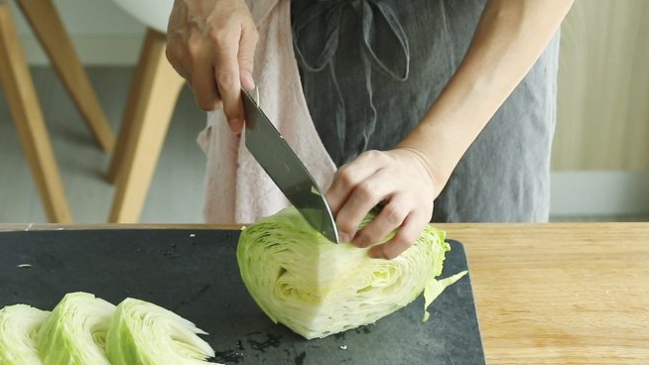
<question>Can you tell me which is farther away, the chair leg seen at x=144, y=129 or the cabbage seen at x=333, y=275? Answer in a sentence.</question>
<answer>Comparing how far the chair leg seen at x=144, y=129 and the cabbage seen at x=333, y=275 are from the camera, the farther is the chair leg.</answer>
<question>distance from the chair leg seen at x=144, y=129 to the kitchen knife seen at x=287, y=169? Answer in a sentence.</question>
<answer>distance from the chair leg seen at x=144, y=129 to the kitchen knife seen at x=287, y=169 is roughly 96 centimetres</answer>
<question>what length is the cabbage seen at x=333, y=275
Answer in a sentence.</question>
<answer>The maximum extent of the cabbage seen at x=333, y=275 is roughly 17 centimetres.</answer>
